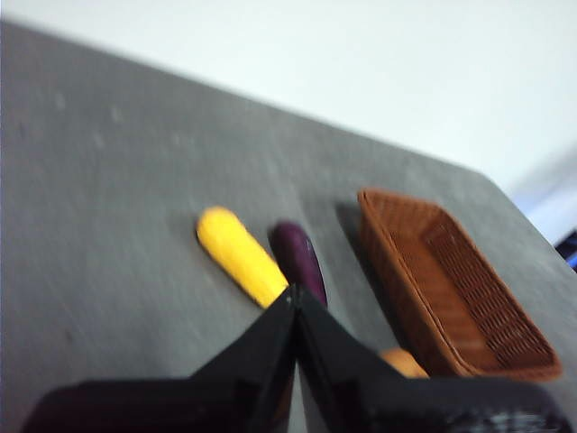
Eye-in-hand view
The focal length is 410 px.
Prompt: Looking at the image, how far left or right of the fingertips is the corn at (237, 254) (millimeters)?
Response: left 57 millimeters

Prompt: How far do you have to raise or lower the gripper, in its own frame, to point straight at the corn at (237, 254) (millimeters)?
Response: down 105 millimeters

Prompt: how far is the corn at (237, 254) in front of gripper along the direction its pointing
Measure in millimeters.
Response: 251 millimeters

